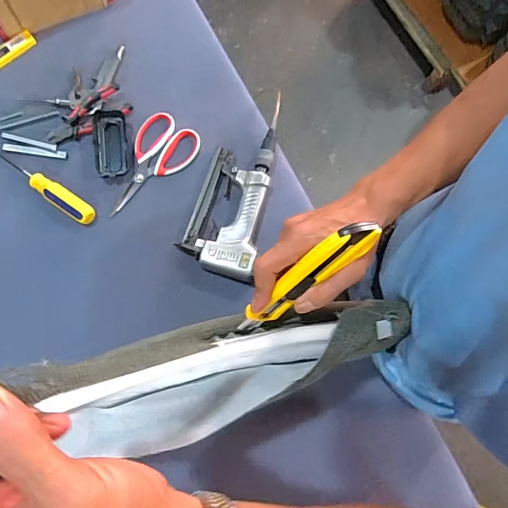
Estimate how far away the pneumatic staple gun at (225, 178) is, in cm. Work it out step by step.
Edges: (278, 93), (240, 282)
Physical size parallel to the image plane ~ 30.7 cm
Apparent size = sqrt((278 - 240)**2 + (282 - 93)**2) = 193 px
Focal length ~ 390 px
Distance from the camera = focal length * physical size / apparent size = 390 * 30.7 / 193 = 62.0 cm
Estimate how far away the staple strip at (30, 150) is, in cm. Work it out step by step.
Edges: (1, 146), (67, 155)
Physical size parallel to the image plane ~ 10.8 cm
Apparent size = sqrt((67 - 1)**2 + (155 - 146)**2) = 67 px
Distance from the camera = focal length * physical size / apparent size = 390 * 10.8 / 67 = 62.9 cm
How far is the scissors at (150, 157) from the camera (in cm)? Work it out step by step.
Edges: (174, 118), (111, 216)
Physical size parallel to the image plane ~ 18.8 cm
Apparent size = sqrt((174 - 111)**2 + (216 - 118)**2) = 117 px
Distance from the camera = focal length * physical size / apparent size = 390 * 18.8 / 117 = 62.7 cm
